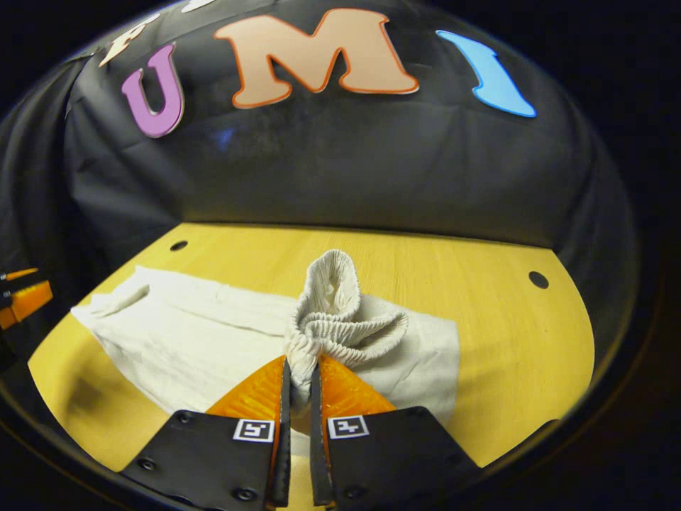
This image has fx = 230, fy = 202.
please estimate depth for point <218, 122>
roughly 399 millimetres

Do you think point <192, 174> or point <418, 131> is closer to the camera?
point <418, 131>

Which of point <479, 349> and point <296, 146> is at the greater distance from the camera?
point <296, 146>

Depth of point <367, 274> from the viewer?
roughly 438 millimetres

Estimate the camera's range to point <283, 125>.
roughly 430 millimetres

